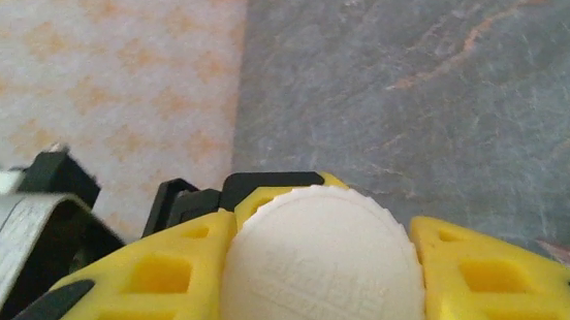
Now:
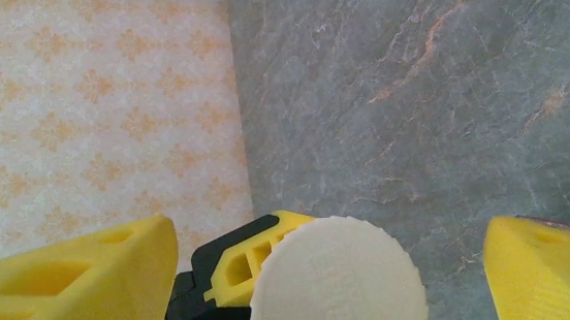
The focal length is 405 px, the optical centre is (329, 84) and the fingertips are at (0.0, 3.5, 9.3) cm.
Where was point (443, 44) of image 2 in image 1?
[484, 47]
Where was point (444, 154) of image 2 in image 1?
[456, 159]
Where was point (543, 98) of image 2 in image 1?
out of view
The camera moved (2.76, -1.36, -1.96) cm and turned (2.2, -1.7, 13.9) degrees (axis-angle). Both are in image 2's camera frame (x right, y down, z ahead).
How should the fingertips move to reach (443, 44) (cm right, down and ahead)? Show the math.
Same point in image 1: (484, 47)
Lens distortion: small
With the camera's turn undone = (484, 47) rotated by (-2.2, 1.7, -13.9) degrees = (485, 24)
Parallax in x = 485 - 443 = 42 px
Pixels from centre = 485 - 329 = 156 px
Depth = (focal length × move right - pixels from centre × move ahead) / parallax = (405 × 2.76 - 156 × (-1.96)) / 42 = (1117.8 - (-305.76)) / 42 = 1423.56 / 42 = 33.9 cm
Right of the camera = (x - centre x) × depth / focal length = (443 - 329) × 33.9 / 405 = 9.5 cm
Down from the camera = (y - centre y) × depth / focal length = (44 - 84) × 33.9 / 405 = -3.3 cm
From the fingertips = (right, down, depth) - fingertips = (9.5, -3.3, 33.9) - (0.0, 3.5, 9.3) = (9.5, -6.8, 24.6) cm
Is that point where the fingertips would close? no
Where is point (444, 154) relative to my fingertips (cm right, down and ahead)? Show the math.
Same point in image 1: (456, 159)
Lens distortion: small
With the camera's turn undone = (456, 159) rotated by (-2.2, 1.7, -13.9) degrees = (487, 141)
Parallax in x = 487 - 444 = 43 px
Pixels from centre = 487 - 329 = 158 px
Depth = (focal length × move right - pixels from centre × move ahead) / parallax = (405 × 2.76 - 158 × (-1.96)) / 43 = (1117.8 - (-309.68)) / 43 = 1427.48 / 43 = 33.2 cm
Right of the camera = (x - centre x) × depth / focal length = (444 - 329) × 33.2 / 405 = 9.4 cm
Down from the camera = (y - centre y) × depth / focal length = (154 - 84) × 33.2 / 405 = 5.7 cm
From the fingertips = (right, down, depth) - fingertips = (9.4, 5.7, 33.2) - (0.0, 3.5, 9.3) = (9.4, 2.2, 23.9) cm
Is that point where the fingertips would close? no
